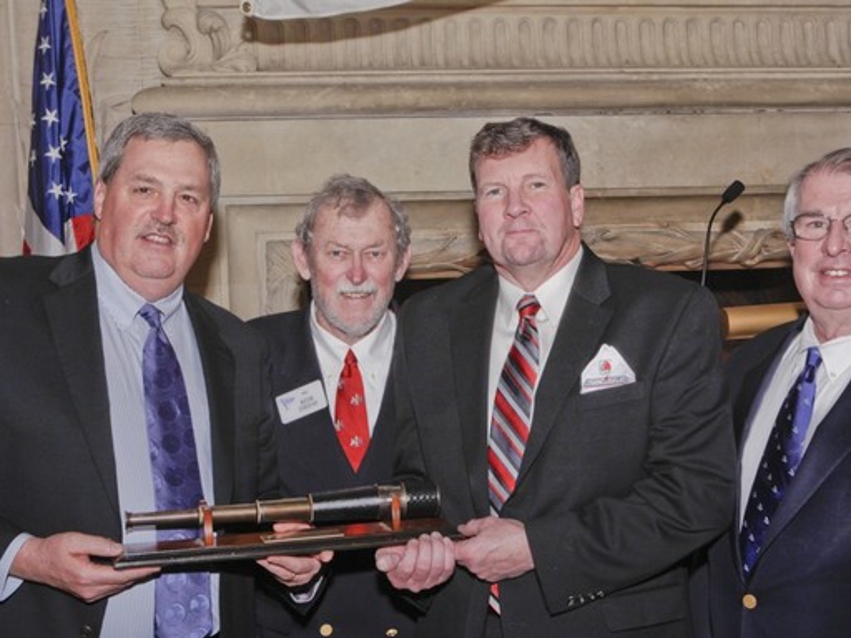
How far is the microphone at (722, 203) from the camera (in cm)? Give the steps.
Opposite edges: (742, 181), (700, 283)
Actual size parallel to the image plane ≈ 33.3 cm
Size in pixels = sqrt((742 - 700)^2 + (283 - 181)^2) = 110 px
Focal length ≈ 1440 px
Distance = focal length * actual size / size in pixels = 1440 * 33.3 / 110 = 435.9 cm
